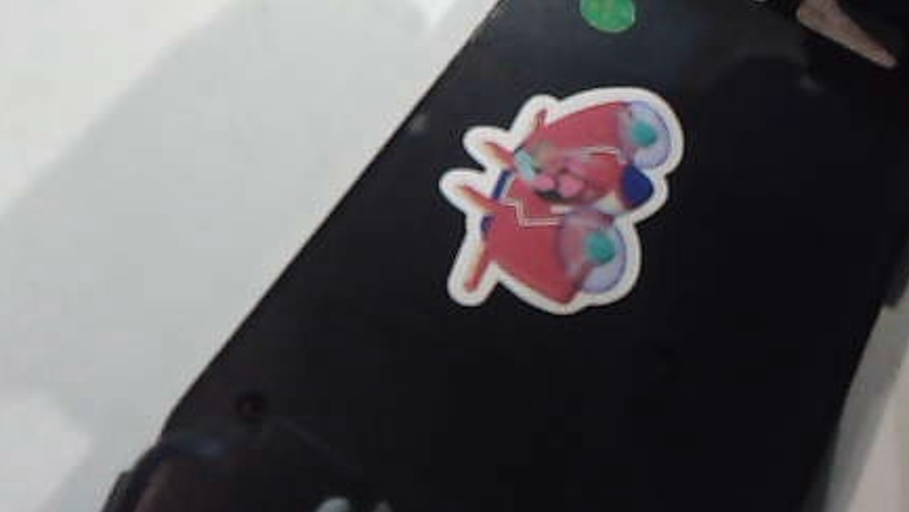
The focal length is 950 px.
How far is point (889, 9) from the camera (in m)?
0.173
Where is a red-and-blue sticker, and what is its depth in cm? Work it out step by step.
Pixel: (559, 196)
Opposite edges: (452, 201), (662, 201)
Apparent size = 662 - 452 = 210 px
Physical size ~ 3.4 cm
Depth = focal length * physical size / apparent size = 950 * 3.4 / 210 = 15.4 cm
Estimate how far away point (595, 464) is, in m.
0.130
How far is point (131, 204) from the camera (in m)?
0.159
